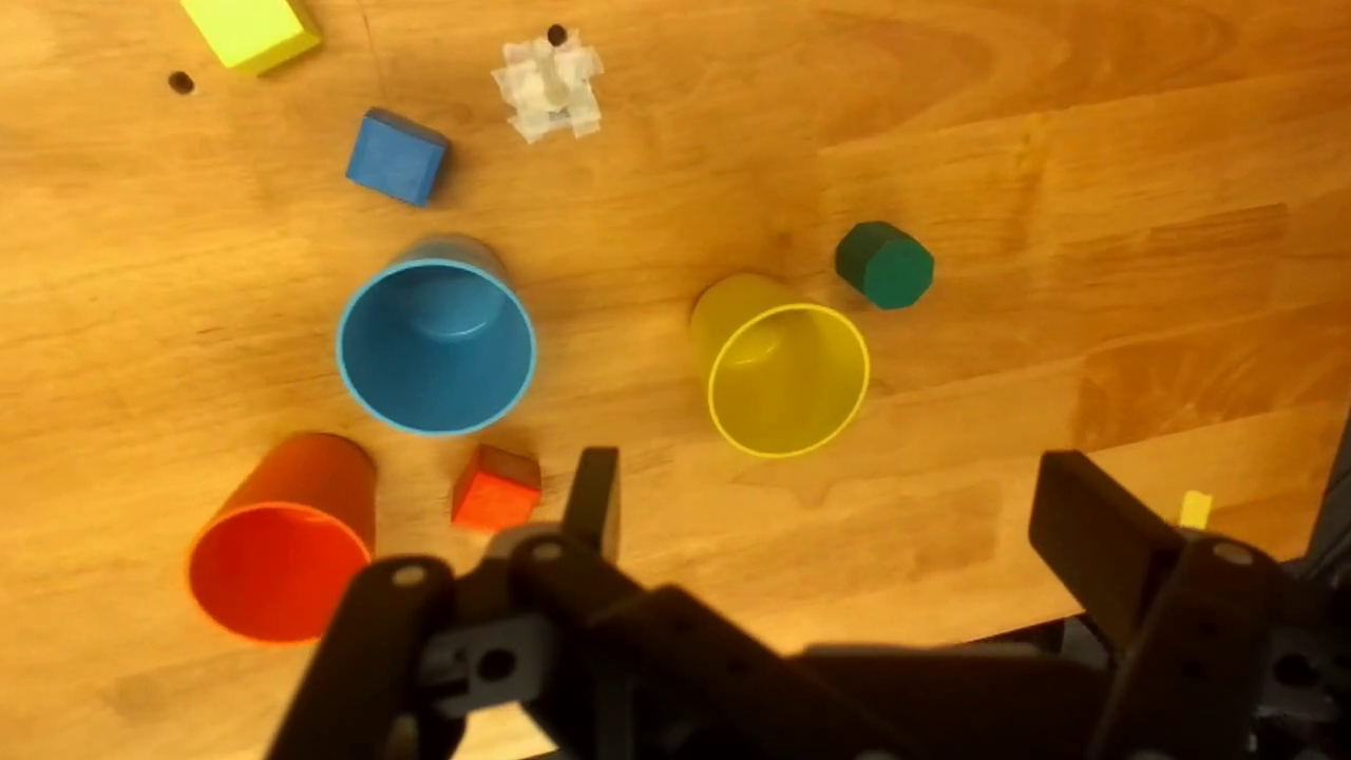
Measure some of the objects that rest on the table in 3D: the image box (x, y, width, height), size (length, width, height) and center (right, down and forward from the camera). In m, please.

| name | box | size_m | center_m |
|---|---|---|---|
| green block | [835, 222, 99, 87] | [0.037, 0.036, 0.040] | [0.108, -0.063, 0.412] |
| blue cup | [337, 235, 200, 201] | [0.081, 0.075, 0.085] | [-0.108, -0.029, 0.353] |
| yellow cup | [690, 273, 180, 185] | [0.079, 0.077, 0.085] | [0.046, -0.016, 0.395] |

